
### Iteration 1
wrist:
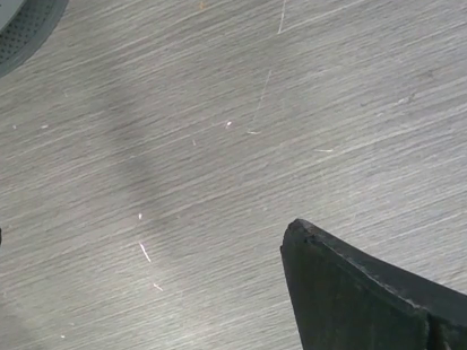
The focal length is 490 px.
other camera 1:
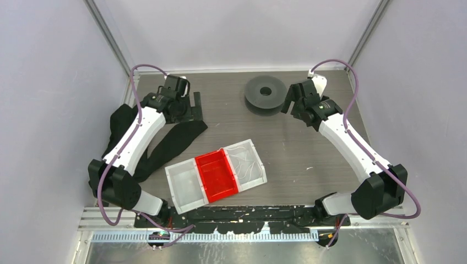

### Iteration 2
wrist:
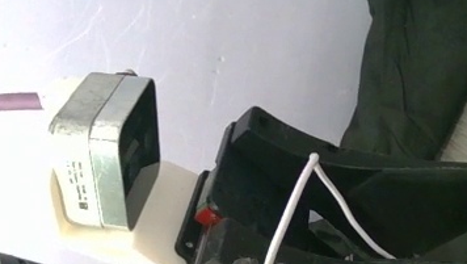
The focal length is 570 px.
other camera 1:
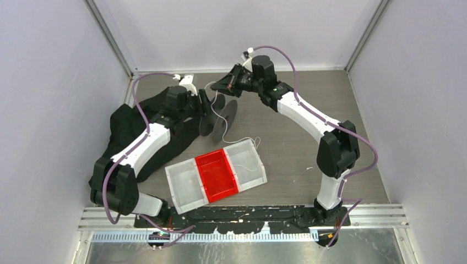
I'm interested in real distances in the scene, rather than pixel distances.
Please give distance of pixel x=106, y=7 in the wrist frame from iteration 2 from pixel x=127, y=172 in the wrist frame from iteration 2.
roughly 45.4 cm
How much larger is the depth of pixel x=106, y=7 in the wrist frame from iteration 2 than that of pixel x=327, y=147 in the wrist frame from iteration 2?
Around 37.3 cm deeper.
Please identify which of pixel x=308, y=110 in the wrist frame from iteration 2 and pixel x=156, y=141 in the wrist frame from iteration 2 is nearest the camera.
Pixel x=156, y=141 in the wrist frame from iteration 2.
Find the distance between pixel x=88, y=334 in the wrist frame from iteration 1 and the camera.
It's 33.5 cm away.
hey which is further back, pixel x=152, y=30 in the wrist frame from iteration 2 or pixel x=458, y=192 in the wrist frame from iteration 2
Farther: pixel x=152, y=30 in the wrist frame from iteration 2
